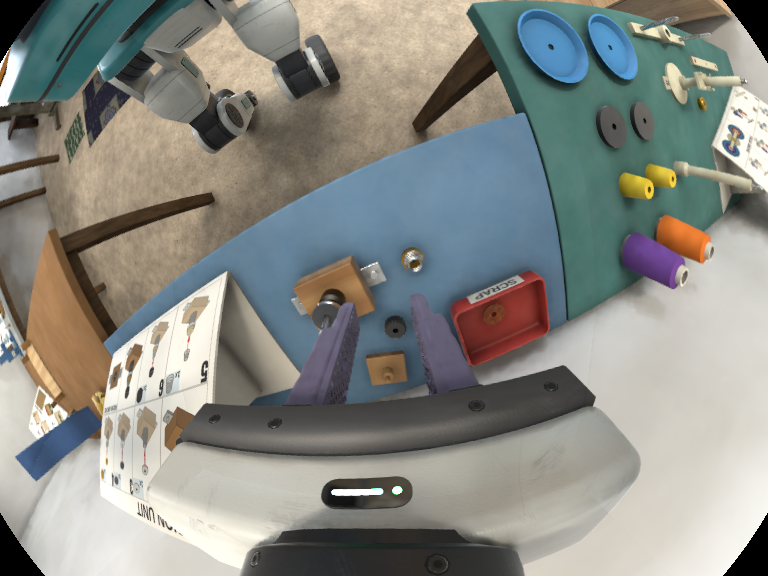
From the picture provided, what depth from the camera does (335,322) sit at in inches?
6.67

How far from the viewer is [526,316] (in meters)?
0.32

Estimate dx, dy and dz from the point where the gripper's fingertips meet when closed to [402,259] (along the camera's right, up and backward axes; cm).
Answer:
(2.0, 5.0, -7.6)

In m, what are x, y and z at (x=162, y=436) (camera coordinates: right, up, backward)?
(-0.242, -0.162, -0.189)

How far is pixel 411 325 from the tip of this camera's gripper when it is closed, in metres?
0.13

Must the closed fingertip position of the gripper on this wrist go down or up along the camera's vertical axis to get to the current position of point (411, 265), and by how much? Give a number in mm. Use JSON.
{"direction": "up", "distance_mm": 43}

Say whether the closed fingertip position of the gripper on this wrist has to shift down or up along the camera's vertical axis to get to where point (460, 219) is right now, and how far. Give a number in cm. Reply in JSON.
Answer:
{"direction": "up", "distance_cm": 9.3}

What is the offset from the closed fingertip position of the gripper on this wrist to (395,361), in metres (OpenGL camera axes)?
(0.015, -0.076, -0.130)

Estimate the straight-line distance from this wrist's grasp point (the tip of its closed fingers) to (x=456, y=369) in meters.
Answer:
0.11

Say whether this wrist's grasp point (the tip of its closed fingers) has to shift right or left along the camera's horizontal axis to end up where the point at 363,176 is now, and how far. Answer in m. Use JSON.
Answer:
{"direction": "left", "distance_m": 0.021}

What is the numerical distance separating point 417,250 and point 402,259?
1.9 centimetres

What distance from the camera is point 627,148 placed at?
227 mm

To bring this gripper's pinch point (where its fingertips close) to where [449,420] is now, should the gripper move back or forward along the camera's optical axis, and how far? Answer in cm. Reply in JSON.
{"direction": "back", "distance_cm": 14.5}

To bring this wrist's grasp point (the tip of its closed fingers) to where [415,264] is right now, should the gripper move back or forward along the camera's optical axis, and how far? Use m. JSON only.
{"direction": "forward", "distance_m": 0.079}

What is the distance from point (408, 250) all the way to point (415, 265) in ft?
0.06

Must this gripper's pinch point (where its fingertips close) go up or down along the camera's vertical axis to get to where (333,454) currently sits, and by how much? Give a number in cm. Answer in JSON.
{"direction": "down", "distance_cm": 2.3}

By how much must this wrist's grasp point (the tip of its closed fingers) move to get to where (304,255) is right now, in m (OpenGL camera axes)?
(-0.088, 0.055, -0.080)

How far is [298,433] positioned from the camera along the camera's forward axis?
0.06m

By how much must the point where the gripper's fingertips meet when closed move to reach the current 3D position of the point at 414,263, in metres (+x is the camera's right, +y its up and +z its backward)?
(0.033, 0.046, -0.078)
